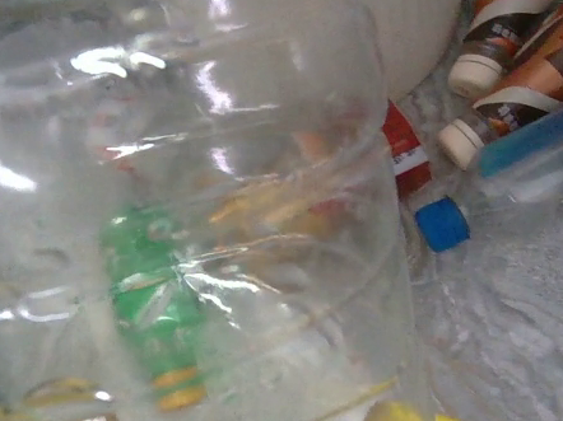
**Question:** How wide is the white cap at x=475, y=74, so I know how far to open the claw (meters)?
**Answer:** 0.030 meters

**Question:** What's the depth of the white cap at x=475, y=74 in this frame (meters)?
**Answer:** 0.333 meters

